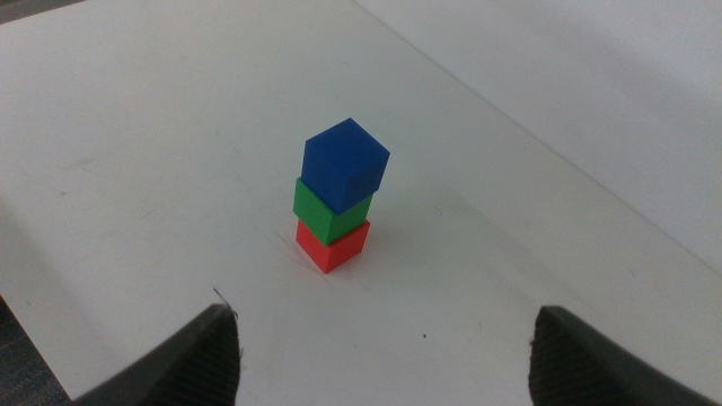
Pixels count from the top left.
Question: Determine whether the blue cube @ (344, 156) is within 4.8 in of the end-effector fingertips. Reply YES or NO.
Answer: NO

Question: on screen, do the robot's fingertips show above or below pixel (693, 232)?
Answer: below

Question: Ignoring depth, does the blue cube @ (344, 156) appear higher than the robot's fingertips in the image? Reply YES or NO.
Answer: YES

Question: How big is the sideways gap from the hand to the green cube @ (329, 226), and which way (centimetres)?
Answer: 3.3 cm left

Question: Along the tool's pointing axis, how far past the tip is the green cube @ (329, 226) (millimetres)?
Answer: 311 mm

